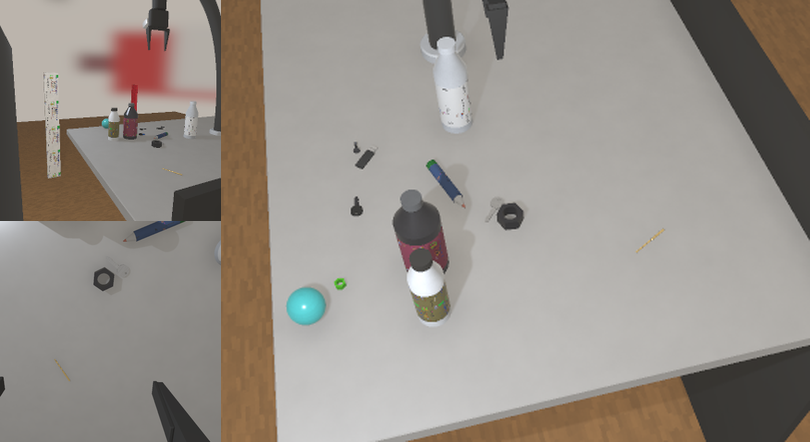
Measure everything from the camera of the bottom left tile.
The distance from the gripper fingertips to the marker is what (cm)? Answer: 40.5
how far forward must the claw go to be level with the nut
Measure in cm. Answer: 38.2
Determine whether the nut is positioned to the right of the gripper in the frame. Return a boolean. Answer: true
